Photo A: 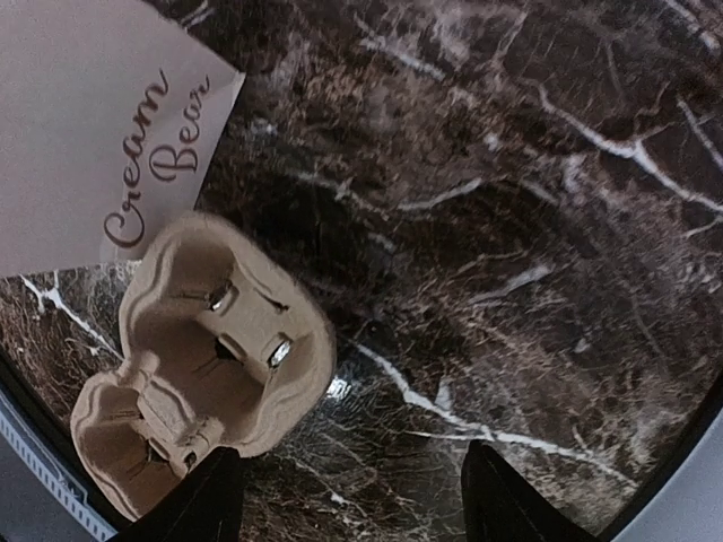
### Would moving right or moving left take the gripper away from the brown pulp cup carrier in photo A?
Right

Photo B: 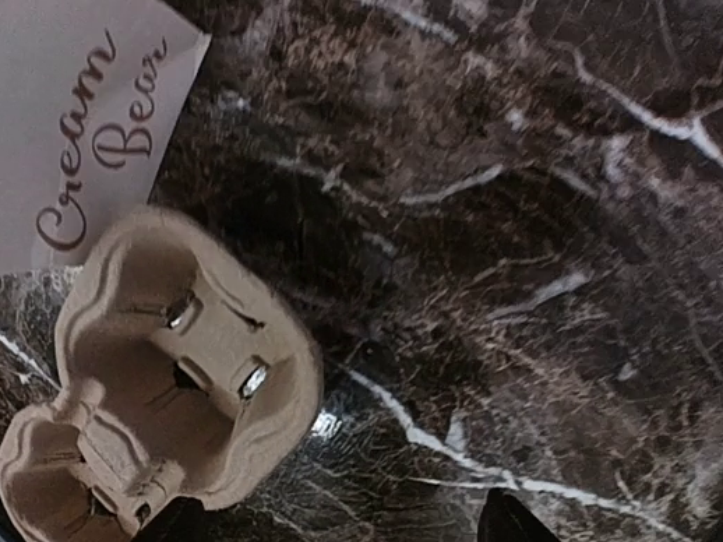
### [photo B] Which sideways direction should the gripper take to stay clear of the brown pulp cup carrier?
Right

